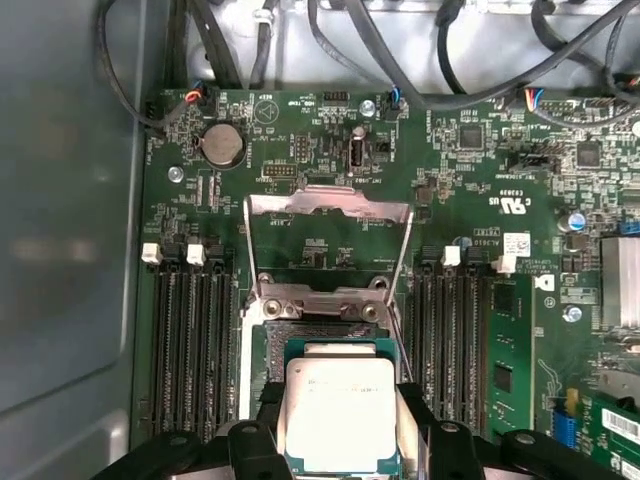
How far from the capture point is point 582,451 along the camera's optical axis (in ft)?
0.557

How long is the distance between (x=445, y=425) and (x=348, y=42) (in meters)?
0.192

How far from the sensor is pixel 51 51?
133 mm

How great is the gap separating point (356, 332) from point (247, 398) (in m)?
0.061

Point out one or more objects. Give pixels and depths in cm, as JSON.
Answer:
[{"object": "cpu cover", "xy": [330, 206], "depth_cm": 19.5}]

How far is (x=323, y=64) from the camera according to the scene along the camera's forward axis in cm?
21.4

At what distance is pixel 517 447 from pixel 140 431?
166mm

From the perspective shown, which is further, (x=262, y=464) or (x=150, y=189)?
(x=150, y=189)

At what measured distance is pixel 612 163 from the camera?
194mm

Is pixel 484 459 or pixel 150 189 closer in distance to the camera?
pixel 484 459

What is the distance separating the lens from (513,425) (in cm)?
16.3

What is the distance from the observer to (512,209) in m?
0.194

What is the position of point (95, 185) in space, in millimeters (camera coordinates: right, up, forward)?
(-91, 24, 161)

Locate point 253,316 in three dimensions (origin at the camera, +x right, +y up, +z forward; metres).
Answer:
(-0.031, -0.034, 0.190)

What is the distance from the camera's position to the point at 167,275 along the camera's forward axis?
18.9 centimetres

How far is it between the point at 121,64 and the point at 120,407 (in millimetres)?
157

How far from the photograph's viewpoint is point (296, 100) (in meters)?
0.199

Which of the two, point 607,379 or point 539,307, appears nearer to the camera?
point 607,379
